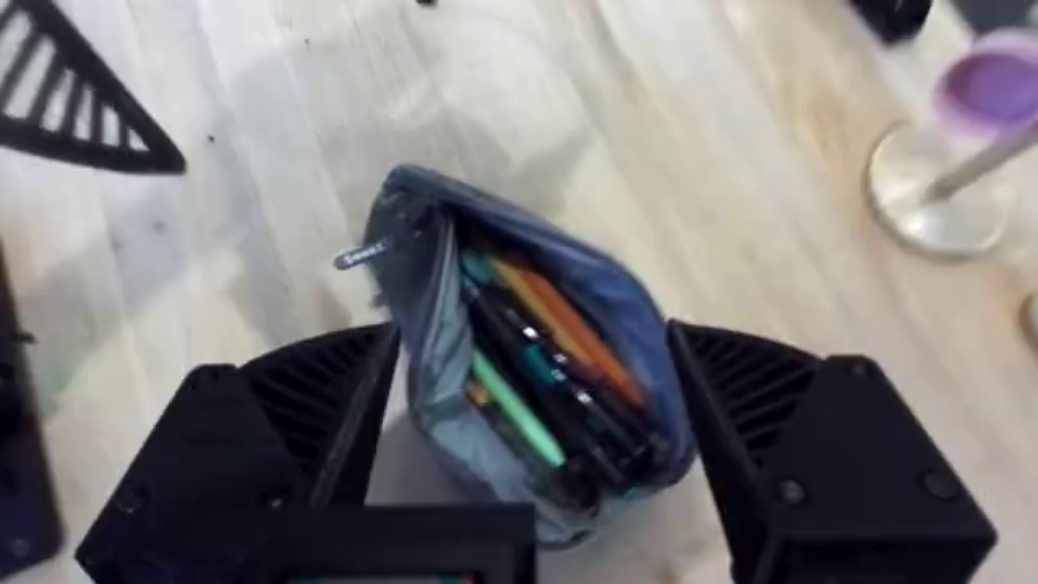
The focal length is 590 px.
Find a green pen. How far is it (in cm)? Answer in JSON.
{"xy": [536, 432], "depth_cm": 31.8}
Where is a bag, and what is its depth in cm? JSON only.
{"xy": [427, 203], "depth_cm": 30.9}
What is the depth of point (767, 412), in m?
0.145
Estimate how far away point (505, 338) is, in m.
0.323
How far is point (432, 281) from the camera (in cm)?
30.8
